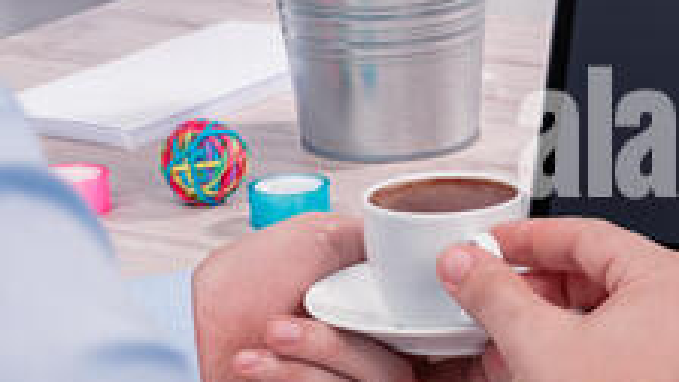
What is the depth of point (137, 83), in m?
2.10
